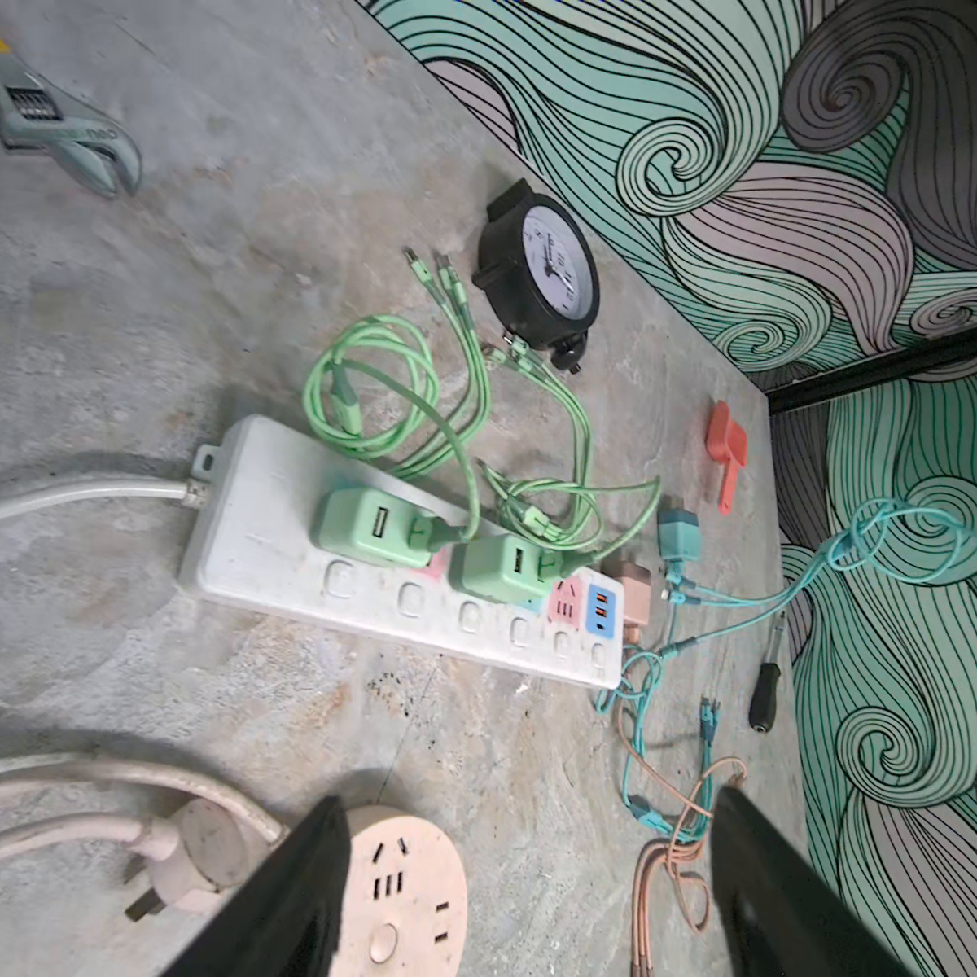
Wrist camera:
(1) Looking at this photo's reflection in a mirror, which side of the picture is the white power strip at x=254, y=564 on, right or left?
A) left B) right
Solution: B) right
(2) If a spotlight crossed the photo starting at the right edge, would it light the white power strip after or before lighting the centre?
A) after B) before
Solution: A) after
